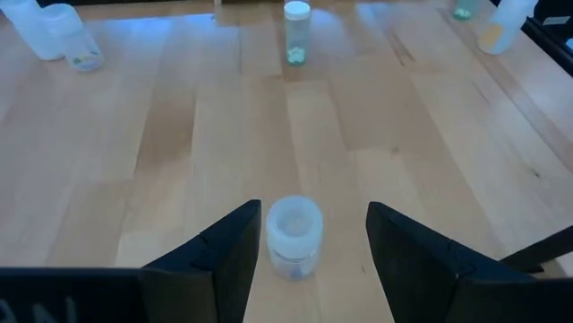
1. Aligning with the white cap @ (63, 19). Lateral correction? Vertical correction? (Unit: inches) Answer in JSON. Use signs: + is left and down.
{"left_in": 9.7, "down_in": -3.7}
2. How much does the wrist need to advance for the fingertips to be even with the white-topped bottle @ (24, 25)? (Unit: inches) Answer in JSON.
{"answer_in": 9.5}
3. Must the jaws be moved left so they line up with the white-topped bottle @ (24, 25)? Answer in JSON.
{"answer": true}
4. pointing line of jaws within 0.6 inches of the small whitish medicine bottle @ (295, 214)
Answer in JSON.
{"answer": false}
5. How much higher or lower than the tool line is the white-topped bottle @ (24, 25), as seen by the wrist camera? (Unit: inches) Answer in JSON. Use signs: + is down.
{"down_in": -3.5}
